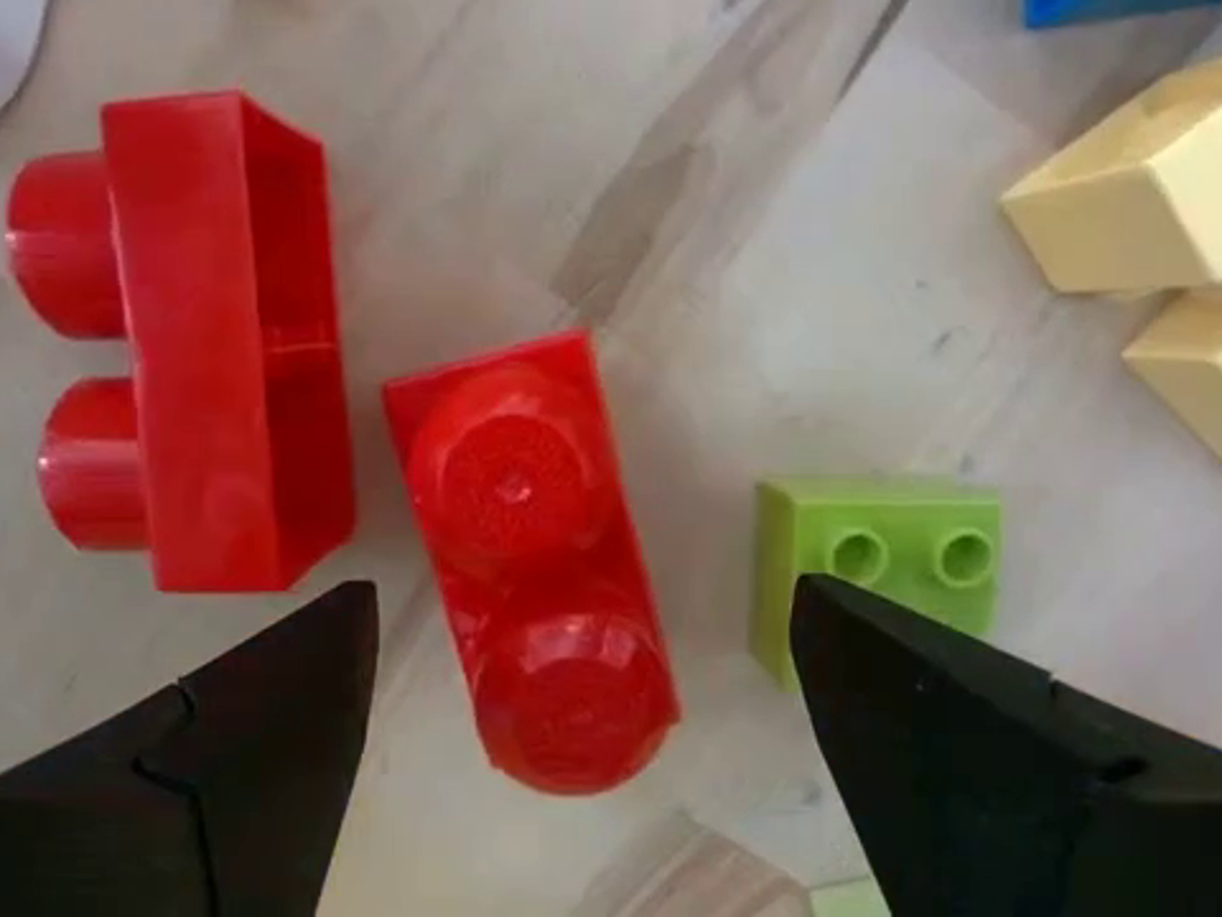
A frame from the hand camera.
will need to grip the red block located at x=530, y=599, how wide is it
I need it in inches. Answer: 1.2 inches
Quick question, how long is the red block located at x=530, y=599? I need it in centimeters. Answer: 6.1 centimeters
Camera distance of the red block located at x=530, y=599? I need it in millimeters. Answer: 114 millimeters
